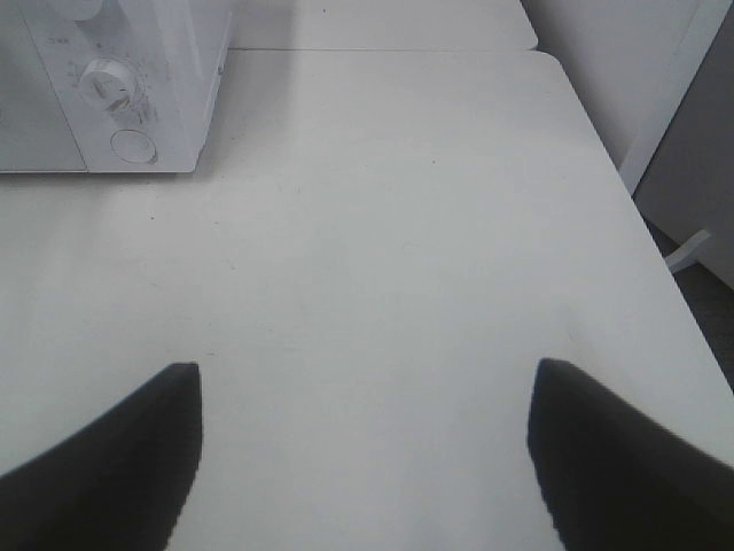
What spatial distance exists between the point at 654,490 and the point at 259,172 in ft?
1.641

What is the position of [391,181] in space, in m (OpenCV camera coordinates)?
(0.024, -0.068, 0.541)

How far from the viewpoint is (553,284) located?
0.460 metres

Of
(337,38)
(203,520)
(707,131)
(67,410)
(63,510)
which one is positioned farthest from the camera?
(707,131)

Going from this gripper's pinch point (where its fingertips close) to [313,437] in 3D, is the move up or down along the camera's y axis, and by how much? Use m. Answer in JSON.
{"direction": "down", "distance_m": 0.086}

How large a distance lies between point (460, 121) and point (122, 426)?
0.568 metres

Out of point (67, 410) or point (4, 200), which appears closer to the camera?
point (67, 410)

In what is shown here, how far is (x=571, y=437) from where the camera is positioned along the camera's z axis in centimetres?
10.1

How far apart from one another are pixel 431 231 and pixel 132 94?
0.263 m

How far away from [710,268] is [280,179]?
121.1cm

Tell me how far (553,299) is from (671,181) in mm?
1127

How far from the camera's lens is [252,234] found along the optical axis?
19.23 inches

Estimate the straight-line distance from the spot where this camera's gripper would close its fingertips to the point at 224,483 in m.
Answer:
0.265

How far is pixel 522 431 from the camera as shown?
373 mm

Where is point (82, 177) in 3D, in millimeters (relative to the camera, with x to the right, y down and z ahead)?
(-262, -70, 532)

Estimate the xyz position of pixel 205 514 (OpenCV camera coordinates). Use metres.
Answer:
(-0.093, 0.151, 0.335)

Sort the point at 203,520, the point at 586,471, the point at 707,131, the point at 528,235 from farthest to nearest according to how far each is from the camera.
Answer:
the point at 707,131
the point at 528,235
the point at 203,520
the point at 586,471

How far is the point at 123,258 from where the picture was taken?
46.6cm

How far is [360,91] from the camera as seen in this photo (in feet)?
2.121

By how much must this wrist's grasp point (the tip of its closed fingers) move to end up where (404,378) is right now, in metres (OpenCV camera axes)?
(0.026, 0.055, 0.277)

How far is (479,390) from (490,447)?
0.040 m

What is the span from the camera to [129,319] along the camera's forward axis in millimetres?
427

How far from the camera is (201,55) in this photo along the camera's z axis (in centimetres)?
53.2

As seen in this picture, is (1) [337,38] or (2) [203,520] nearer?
(2) [203,520]

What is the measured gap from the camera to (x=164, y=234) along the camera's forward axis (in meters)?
0.486

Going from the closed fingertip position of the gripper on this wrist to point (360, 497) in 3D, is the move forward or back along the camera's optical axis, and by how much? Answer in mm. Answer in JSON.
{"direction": "forward", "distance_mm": 222}

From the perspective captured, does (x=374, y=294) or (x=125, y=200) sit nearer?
(x=374, y=294)
